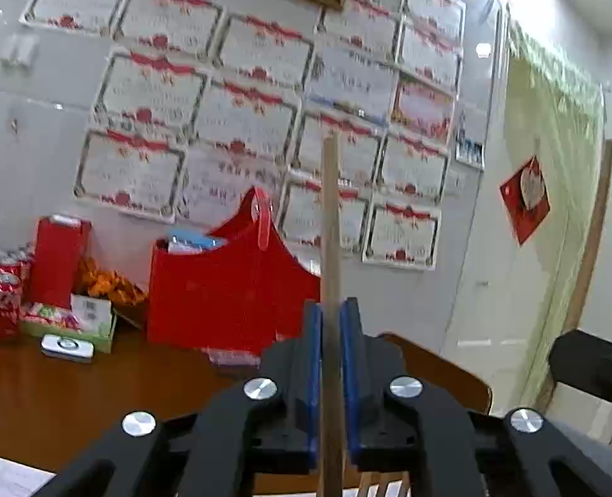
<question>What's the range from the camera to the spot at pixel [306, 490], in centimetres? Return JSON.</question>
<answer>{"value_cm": 42.2}</answer>
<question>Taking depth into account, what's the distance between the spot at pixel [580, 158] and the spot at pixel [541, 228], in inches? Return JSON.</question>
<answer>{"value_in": 16.8}</answer>
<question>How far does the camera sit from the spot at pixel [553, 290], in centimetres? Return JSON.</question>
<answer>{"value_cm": 177.5}</answer>
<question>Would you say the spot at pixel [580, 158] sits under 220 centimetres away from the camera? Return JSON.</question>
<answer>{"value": true}</answer>
